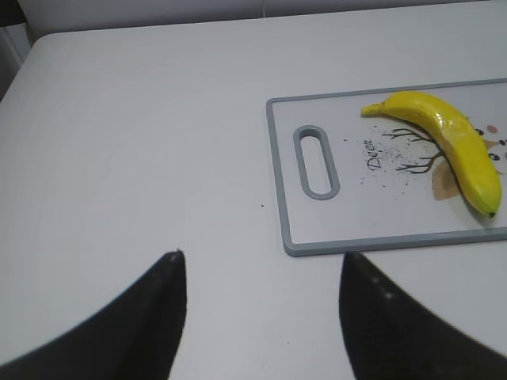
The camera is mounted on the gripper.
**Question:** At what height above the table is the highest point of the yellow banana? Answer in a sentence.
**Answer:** It reaches 39 millimeters.

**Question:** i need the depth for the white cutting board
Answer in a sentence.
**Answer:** The white cutting board sits about 407 millimeters away.

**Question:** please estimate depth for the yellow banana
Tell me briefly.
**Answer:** Around 377 millimeters.

